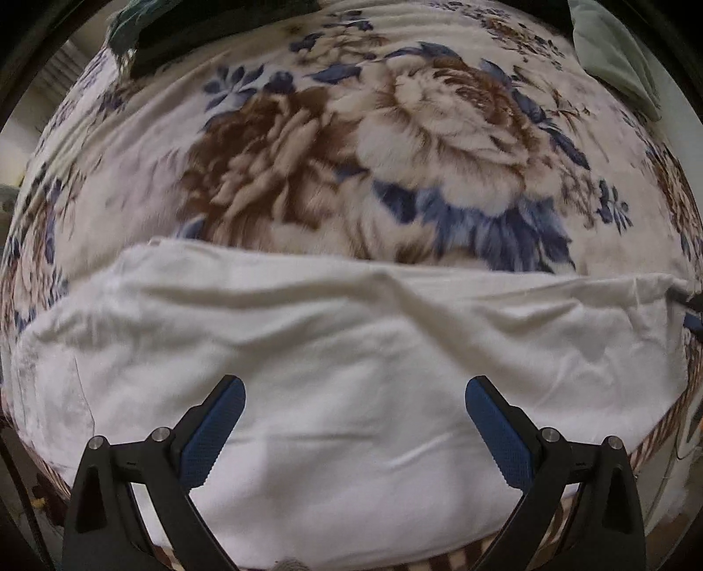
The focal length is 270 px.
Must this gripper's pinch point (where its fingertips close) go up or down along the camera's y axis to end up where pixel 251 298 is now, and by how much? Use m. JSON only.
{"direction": "up", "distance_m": 0.034}

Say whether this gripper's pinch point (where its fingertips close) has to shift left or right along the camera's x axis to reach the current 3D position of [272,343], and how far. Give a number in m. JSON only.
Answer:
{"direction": "left", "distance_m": 0.050}

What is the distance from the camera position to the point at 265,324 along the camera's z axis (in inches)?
6.51

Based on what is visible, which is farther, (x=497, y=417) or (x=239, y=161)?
(x=239, y=161)

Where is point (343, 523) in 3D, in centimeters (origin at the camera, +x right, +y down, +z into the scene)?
(-0.6, 15.3, 13.5)

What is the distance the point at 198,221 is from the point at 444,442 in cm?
23.7

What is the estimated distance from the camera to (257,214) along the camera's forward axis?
0.178 m

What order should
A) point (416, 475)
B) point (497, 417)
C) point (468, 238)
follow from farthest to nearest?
point (468, 238), point (416, 475), point (497, 417)

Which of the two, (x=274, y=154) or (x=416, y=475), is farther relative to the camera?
(x=274, y=154)

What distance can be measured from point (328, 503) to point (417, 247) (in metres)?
0.179

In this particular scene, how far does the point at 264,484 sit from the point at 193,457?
0.361 ft

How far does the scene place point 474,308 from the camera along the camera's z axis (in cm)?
16.5

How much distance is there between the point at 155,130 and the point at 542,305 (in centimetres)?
41.4

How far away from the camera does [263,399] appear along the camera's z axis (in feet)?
0.509

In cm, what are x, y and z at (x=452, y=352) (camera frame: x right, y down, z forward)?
(6.3, 3.5, 16.1)

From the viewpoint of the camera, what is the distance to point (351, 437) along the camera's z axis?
15.0cm

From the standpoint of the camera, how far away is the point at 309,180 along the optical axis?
0.181 metres

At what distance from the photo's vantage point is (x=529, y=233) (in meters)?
0.174

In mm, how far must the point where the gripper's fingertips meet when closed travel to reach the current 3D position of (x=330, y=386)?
36

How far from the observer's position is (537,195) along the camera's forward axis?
178mm

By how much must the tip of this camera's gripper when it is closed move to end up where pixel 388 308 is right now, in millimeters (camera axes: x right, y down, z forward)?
(22, -28, 35)

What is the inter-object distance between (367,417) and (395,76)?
0.295 metres

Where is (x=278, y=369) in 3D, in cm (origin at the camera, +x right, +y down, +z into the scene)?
(-4.6, 4.5, 16.0)

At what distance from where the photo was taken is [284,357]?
16.1cm

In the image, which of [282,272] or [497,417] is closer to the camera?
[497,417]

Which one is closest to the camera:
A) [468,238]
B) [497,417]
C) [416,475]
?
[497,417]

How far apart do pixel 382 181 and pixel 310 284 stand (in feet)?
0.295
